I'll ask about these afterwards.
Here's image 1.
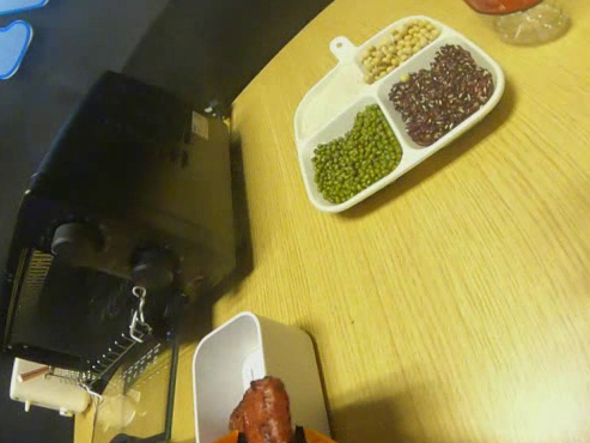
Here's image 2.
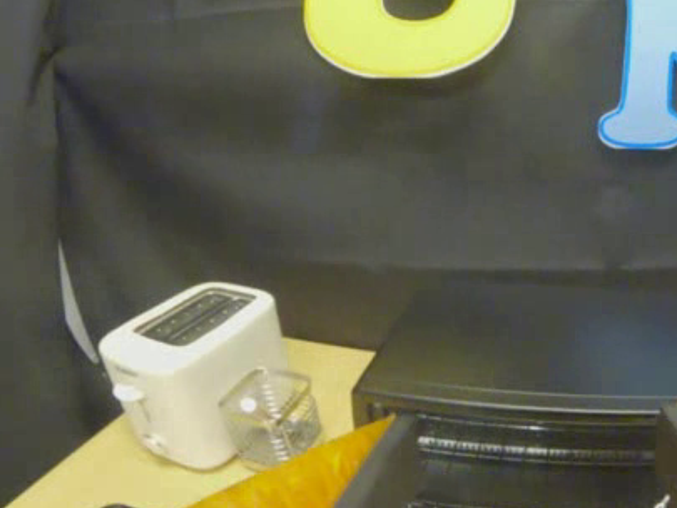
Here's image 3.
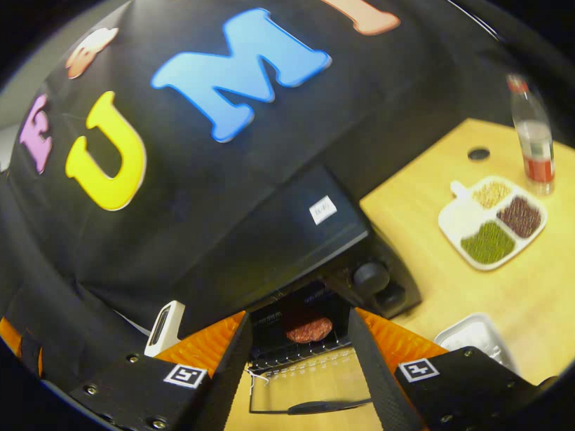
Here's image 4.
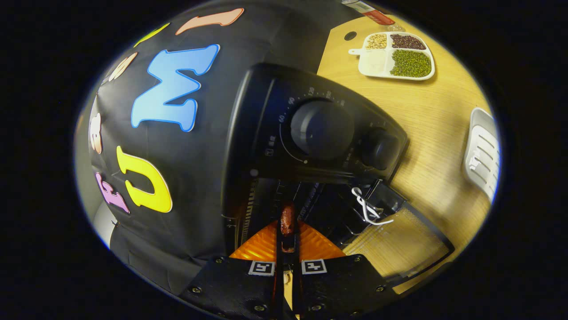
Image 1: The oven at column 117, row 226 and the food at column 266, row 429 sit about 0.20 m from each other.
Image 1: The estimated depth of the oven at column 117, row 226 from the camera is 0.25 m.
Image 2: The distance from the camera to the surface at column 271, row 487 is 0.12 m.
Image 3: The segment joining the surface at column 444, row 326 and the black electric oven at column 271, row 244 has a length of 0.27 m.
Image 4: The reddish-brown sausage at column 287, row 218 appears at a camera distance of 0.12 m.
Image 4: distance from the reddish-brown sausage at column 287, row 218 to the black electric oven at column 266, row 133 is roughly 0.09 m
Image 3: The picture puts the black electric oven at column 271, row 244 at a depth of 0.28 m.
